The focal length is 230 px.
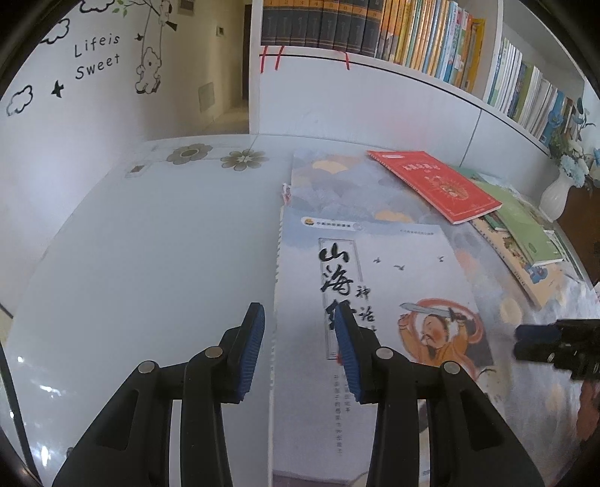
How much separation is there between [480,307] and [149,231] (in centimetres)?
35.8

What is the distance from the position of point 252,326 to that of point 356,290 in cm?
8.5

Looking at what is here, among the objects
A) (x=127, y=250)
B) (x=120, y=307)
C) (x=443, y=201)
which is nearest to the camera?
(x=120, y=307)

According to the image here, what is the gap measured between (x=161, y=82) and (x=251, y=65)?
1.832 metres

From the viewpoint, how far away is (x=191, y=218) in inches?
9.30

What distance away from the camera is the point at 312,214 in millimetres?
208

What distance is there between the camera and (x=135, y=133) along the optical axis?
1.200m

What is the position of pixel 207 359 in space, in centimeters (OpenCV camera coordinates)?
(-3.2, 3.8, 7.0)

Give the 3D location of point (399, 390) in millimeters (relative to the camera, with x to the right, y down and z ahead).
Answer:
(32, 43, 57)

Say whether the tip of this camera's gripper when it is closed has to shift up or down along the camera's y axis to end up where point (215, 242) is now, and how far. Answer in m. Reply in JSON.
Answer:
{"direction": "up", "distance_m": 0.043}

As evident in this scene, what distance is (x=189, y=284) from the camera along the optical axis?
0.178m

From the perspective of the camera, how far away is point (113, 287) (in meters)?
0.164

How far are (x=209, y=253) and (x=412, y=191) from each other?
0.289 meters

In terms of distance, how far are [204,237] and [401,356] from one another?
0.660 ft

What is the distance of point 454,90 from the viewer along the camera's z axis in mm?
305

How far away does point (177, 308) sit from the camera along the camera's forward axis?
6.33 inches

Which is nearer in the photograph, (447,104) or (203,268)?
(203,268)

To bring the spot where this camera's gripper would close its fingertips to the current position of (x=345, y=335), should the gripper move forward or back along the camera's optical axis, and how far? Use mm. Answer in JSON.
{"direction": "back", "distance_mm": 37}

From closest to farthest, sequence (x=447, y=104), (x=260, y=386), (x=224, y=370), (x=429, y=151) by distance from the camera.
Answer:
(x=224, y=370)
(x=260, y=386)
(x=447, y=104)
(x=429, y=151)

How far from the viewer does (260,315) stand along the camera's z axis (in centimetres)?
11.0

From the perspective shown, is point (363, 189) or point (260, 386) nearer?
point (260, 386)

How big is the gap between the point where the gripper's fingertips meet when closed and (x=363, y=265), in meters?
0.069

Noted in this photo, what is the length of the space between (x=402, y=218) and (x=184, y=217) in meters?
0.253

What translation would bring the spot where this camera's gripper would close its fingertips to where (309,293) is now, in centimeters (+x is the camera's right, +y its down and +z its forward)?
(0.8, -0.6, 2.1)

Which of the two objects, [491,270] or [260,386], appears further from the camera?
[491,270]

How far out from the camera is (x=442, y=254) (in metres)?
0.186

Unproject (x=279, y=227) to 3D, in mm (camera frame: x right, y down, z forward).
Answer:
(-19, -24, 234)
